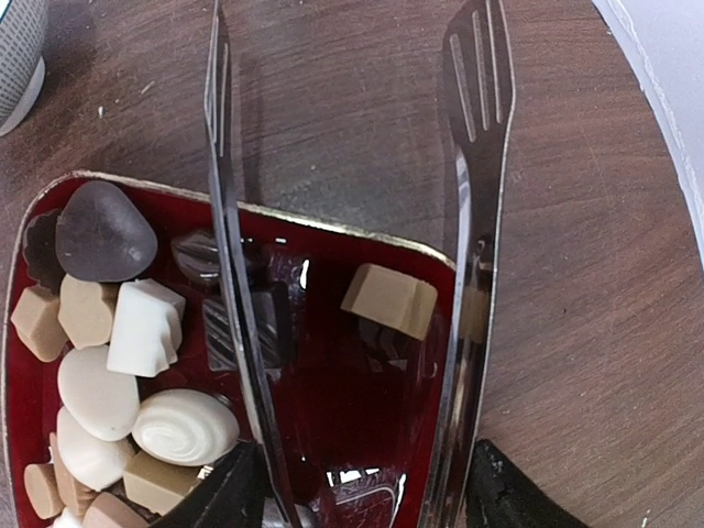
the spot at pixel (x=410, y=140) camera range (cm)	13
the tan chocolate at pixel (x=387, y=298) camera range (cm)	10
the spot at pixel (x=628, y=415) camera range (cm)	13
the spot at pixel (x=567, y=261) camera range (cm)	13
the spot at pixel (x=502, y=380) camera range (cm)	13
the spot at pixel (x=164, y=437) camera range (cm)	10
